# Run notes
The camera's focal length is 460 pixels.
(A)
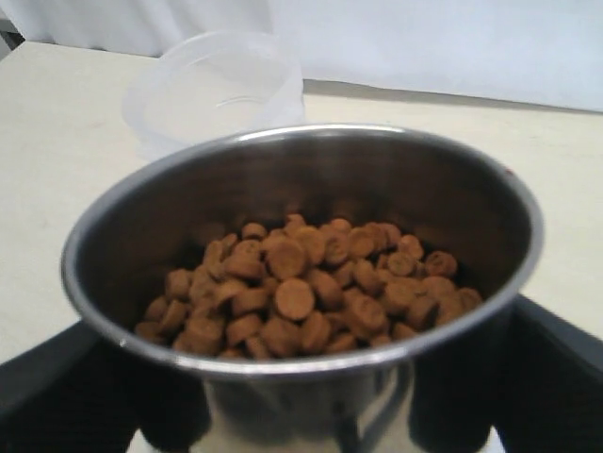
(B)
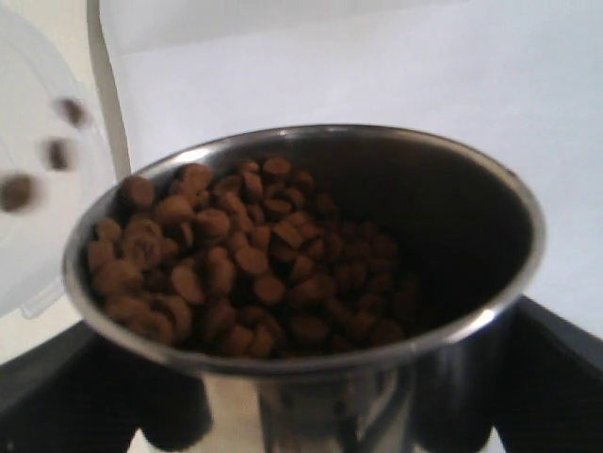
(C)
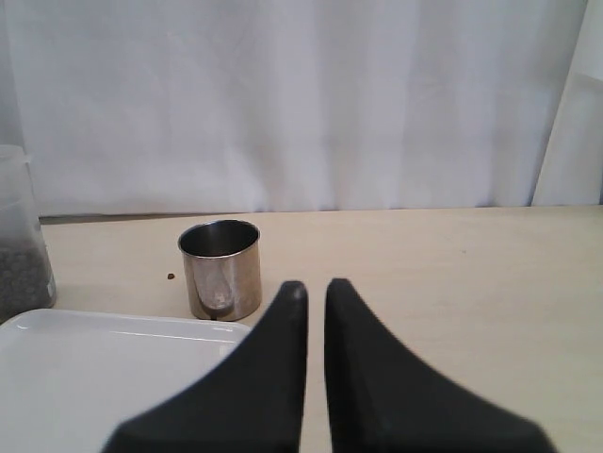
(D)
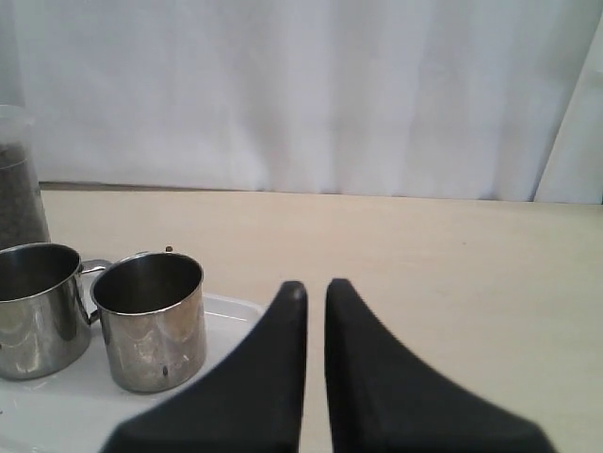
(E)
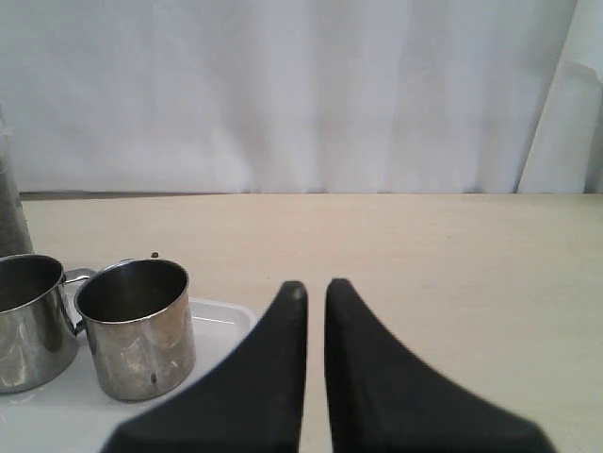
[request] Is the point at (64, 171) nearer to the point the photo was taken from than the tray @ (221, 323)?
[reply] Nope
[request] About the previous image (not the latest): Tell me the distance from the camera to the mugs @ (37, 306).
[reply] 35.3 centimeters
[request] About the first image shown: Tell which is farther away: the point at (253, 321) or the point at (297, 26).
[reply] The point at (297, 26)
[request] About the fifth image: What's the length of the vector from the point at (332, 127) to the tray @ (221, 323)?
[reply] 34.9 centimeters
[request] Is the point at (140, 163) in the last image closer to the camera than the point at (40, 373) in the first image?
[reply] Nope
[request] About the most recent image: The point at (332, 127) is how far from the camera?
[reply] 67.9 centimeters
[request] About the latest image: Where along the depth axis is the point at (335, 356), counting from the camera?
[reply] 9.2 centimeters
